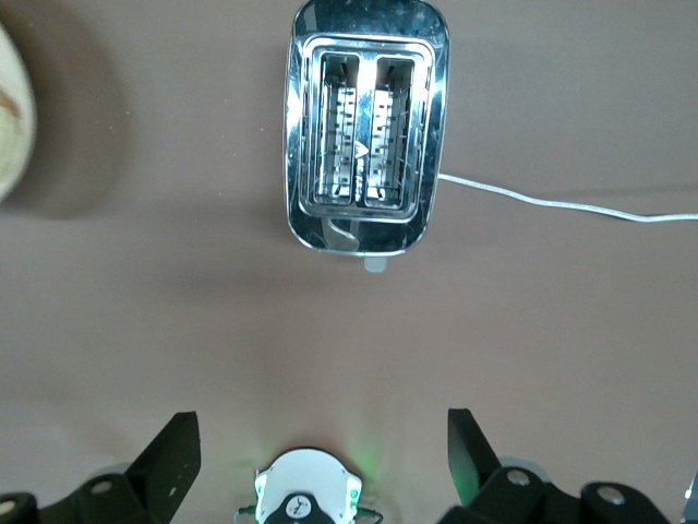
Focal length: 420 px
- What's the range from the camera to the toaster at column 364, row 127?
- Looks like 0.405 meters.
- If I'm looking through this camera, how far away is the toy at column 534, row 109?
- I'd need a view that shows the toy, and this one doesn't.
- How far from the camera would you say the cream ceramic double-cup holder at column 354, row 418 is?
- I can't see the cream ceramic double-cup holder here.
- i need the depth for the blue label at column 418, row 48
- I don't see any blue label in this image.
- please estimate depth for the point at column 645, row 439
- 0.710 meters or so.
